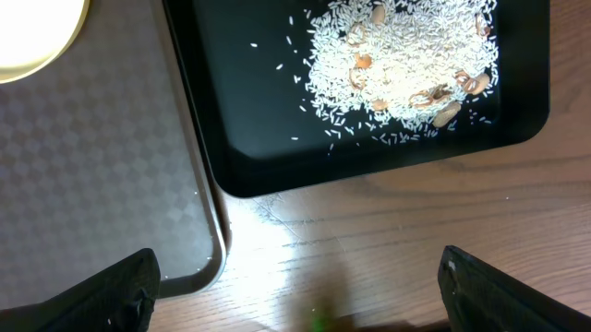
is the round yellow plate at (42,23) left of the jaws Yes.
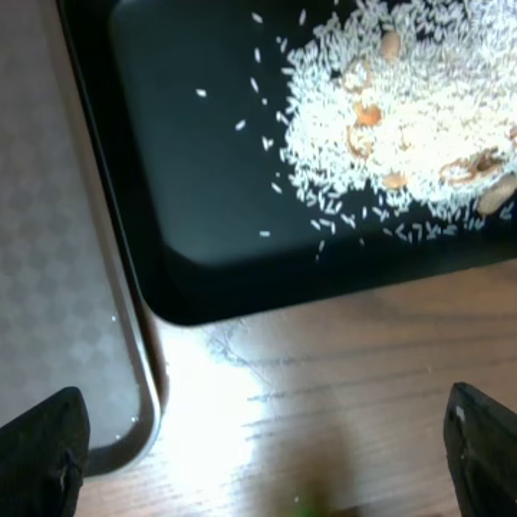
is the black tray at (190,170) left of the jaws Yes.
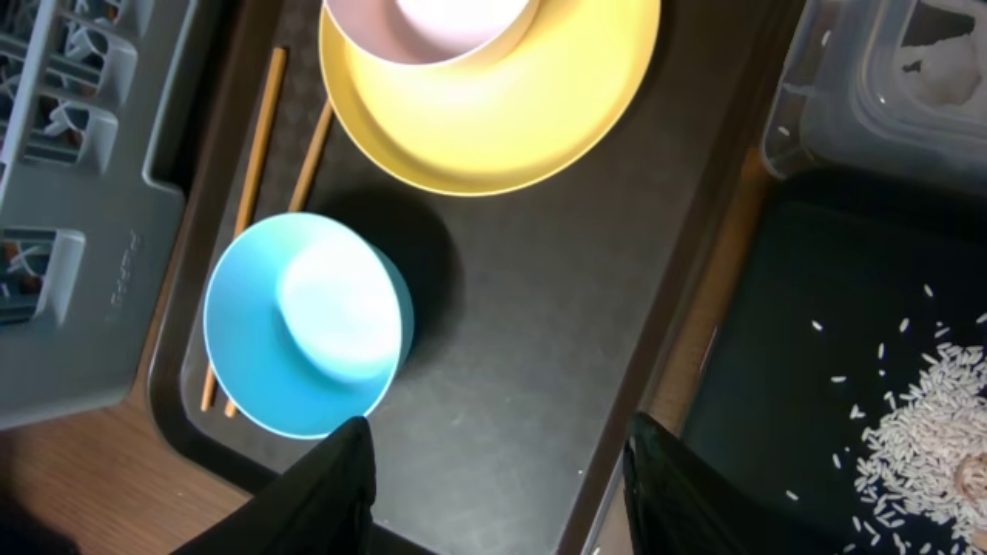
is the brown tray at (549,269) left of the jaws No.
